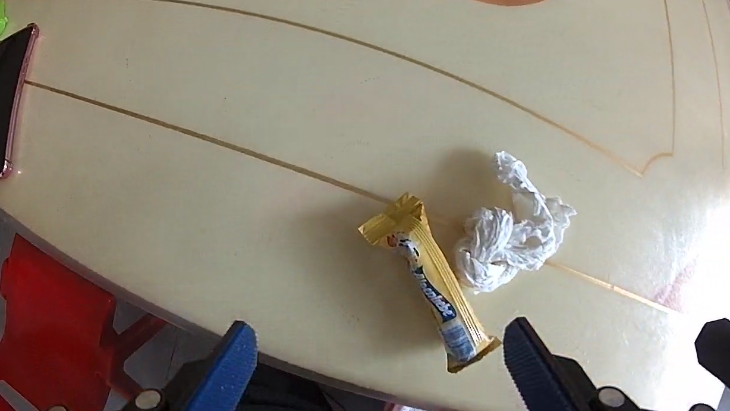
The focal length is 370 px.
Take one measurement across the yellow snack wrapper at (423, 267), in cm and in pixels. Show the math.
True size: about 10.5 cm
Endpoints: (386, 209), (481, 357)
Apparent size = sqrt((481 - 386)^2 + (357 - 209)^2) = 176 px
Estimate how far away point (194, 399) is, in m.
0.072
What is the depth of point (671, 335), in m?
0.247
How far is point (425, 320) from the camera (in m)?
0.225
